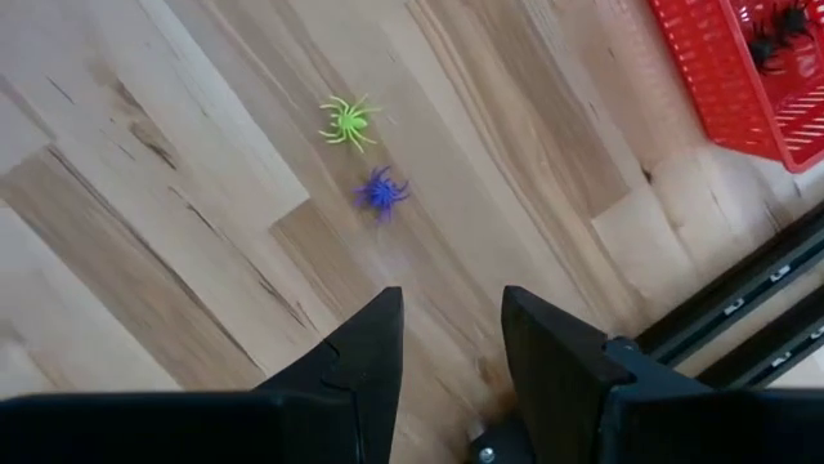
Relative to my fingers, the yellow-green spider at pixel (348, 121) is on my left.
From the end effector fingertips to the red basket at pixel (746, 89) it is 8.3 in.
In the gripper's forward direction, the gap from the tips to the yellow-green spider at pixel (348, 121) measures 5.8 in.
In this camera frame, the fingers aim at the yellow-green spider at pixel (348, 121) once they move up.
